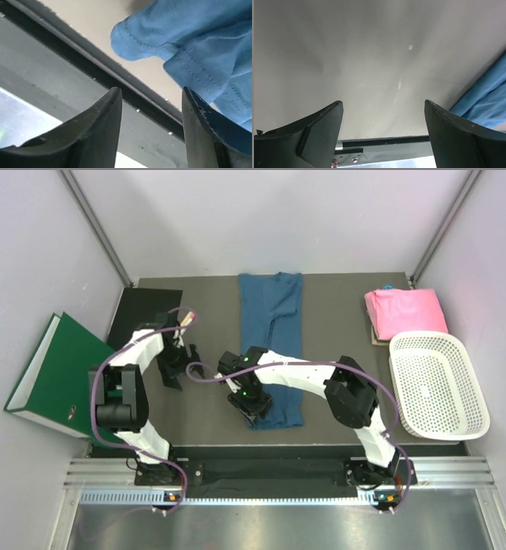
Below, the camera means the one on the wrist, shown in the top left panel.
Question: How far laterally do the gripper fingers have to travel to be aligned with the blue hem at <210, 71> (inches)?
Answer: Right: 1.3 inches

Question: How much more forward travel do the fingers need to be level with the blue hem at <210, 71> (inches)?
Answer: 0.3 inches

